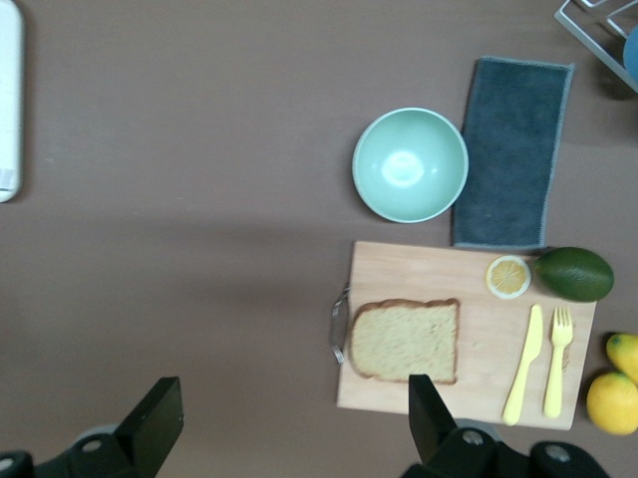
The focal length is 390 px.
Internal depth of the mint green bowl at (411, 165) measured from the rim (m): 0.037
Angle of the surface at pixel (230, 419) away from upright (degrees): 90
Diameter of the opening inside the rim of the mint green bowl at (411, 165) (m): 0.127
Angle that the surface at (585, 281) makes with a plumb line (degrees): 80
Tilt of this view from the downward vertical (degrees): 8
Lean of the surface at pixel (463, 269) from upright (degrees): 90
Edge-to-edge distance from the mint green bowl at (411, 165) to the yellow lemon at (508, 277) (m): 0.105
